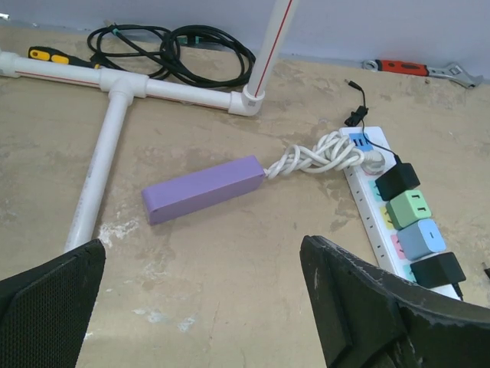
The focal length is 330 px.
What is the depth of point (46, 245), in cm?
38.2
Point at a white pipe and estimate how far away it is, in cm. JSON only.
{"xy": [86, 212], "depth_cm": 38.1}
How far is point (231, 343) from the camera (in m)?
0.373
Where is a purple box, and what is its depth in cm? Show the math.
Location: (192, 192)
Edge pixels: (145, 208), (262, 168)
Size in pixels = √((262 - 145)² + (208 - 168)²) = 124 px
Physical size ≈ 15.6 cm
Depth = focal length × physical size / size in pixels = 330 × 15.6 / 124 = 41.5 cm
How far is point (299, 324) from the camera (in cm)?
39.7
